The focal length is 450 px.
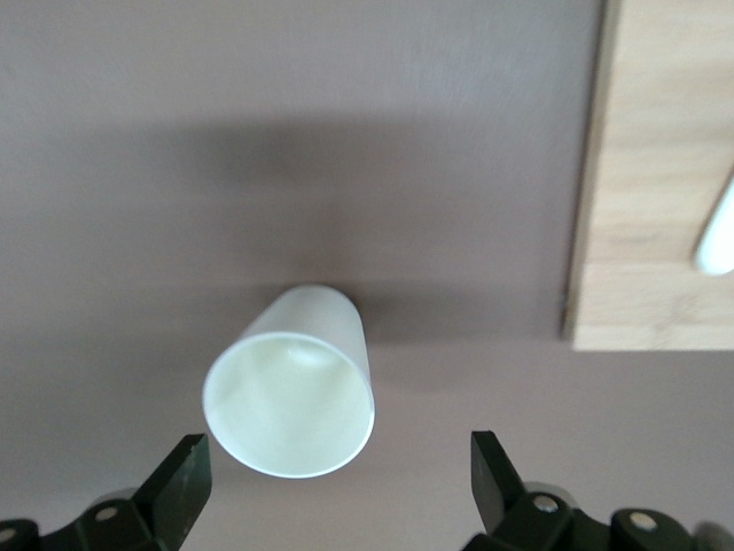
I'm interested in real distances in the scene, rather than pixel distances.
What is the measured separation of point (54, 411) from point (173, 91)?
0.225 meters

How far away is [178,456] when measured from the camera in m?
0.132

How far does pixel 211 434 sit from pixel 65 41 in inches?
9.33

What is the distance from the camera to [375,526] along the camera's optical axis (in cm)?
32.0

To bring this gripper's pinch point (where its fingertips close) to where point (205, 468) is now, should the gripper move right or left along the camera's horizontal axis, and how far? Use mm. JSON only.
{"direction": "left", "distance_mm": 44}

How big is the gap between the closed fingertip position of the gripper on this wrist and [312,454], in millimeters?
47

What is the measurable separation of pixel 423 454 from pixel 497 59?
23.9cm

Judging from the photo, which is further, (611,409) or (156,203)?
(611,409)

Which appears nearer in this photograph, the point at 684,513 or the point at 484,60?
the point at 484,60

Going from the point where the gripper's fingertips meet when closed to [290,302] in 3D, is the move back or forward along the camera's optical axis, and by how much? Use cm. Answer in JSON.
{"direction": "forward", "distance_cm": 6.2}

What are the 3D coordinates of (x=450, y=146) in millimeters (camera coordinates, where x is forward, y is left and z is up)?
(225, -41, 66)

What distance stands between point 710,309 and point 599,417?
9.2 centimetres

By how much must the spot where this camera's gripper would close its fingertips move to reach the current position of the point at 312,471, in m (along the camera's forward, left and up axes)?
(0.030, 0.014, -0.025)

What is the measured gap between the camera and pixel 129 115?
22.4 centimetres

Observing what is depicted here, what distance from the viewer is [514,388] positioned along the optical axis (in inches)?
10.82

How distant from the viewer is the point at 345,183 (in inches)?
9.19

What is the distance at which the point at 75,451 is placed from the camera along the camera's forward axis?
0.304m

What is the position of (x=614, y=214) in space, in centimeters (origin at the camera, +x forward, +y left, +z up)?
(22.4, -12.4, 3.2)

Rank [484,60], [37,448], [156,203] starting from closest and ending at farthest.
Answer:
1. [484,60]
2. [156,203]
3. [37,448]

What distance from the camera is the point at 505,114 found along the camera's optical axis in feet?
0.718

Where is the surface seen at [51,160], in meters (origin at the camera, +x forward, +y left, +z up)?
(0.234, 0.169, 0.062)

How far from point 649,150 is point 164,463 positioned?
0.242 meters

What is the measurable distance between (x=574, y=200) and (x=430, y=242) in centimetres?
7.8

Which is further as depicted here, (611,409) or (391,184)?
(611,409)

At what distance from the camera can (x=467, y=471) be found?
300mm

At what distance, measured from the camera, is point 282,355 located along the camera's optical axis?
10.01 inches

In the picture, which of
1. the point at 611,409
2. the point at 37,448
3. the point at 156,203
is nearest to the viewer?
the point at 156,203
